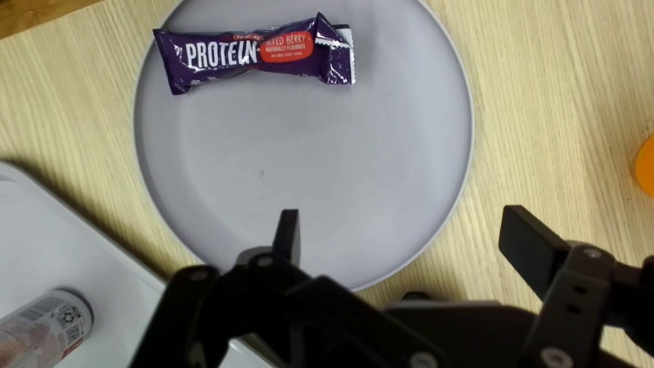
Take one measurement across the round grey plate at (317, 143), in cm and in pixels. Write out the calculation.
True span ≈ 26.8 cm
Edge pixels: (135, 145), (473, 145)
Span in the image = 473 − 135 = 338 px
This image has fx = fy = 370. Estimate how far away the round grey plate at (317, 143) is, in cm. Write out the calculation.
Distance from the camera = focal length × true span / span in the image = 370 × 26.8 / 338 = 29.3 cm
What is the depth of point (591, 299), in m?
0.091
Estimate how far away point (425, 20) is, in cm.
27.6
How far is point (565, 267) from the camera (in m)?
0.111
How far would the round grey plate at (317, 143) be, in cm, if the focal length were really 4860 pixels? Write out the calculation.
Distance from the camera = focal length × true span / span in the image = 4860 × 26.8 / 338 = 385.3 cm
